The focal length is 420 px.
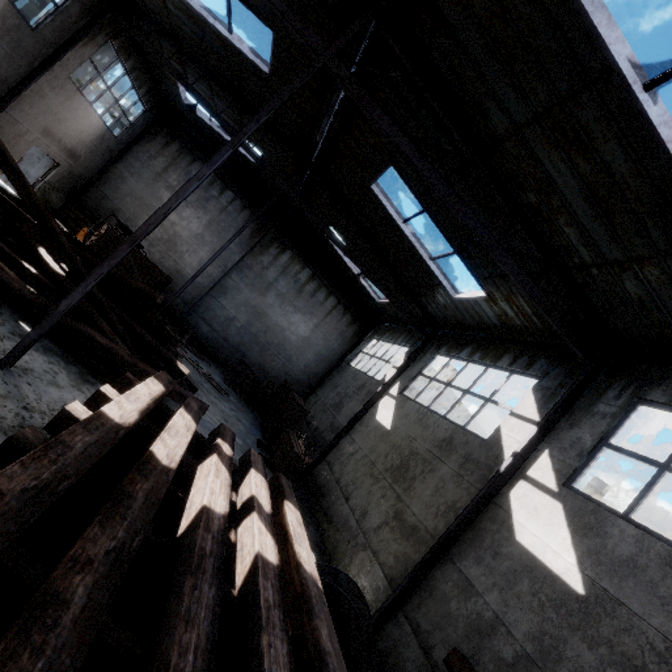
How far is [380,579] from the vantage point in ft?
29.5

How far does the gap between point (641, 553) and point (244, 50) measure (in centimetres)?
1408

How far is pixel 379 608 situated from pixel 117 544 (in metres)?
7.60

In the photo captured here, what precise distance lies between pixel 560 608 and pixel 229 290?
784 inches

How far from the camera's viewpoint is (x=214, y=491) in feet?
11.0

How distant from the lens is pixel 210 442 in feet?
15.5

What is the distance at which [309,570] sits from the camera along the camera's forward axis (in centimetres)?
360

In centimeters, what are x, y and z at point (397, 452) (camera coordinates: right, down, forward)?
(178, 339, 1226)

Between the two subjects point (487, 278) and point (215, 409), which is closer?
point (487, 278)

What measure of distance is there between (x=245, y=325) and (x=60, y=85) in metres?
12.7

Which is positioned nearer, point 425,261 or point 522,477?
point 522,477

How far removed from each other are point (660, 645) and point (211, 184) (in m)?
23.2

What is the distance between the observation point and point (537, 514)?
7333 millimetres

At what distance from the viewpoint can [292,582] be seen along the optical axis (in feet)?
11.2

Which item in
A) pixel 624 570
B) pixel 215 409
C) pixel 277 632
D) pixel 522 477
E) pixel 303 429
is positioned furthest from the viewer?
pixel 303 429

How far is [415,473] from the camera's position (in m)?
10.8

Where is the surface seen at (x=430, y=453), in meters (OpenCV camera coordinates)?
(2.45, 3.07, 11.00)

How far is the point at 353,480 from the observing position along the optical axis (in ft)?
42.8

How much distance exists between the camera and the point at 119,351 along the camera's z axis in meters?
8.82

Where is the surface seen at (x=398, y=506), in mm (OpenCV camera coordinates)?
(1533, 4174, 10367)

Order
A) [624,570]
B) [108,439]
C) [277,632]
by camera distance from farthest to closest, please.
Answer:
[624,570] → [108,439] → [277,632]

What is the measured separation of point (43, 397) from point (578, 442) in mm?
9257

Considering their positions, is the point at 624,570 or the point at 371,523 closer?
the point at 624,570
